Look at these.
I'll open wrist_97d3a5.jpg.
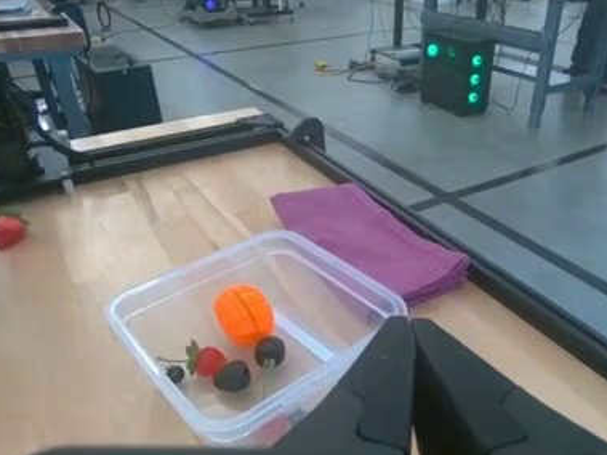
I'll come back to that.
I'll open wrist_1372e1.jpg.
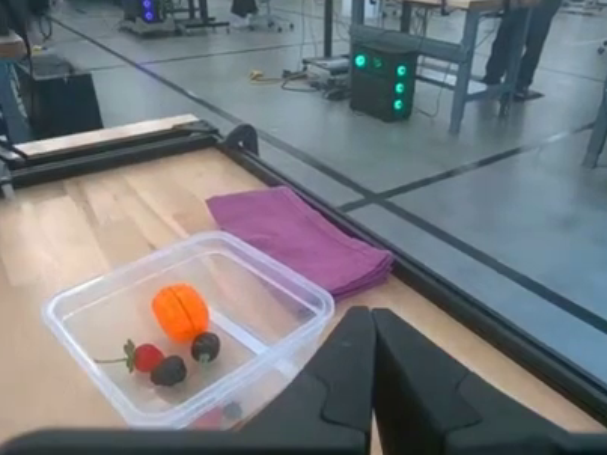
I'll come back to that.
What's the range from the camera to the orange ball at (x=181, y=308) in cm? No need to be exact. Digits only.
41
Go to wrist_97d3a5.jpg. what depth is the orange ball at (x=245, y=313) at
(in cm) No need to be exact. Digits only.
41
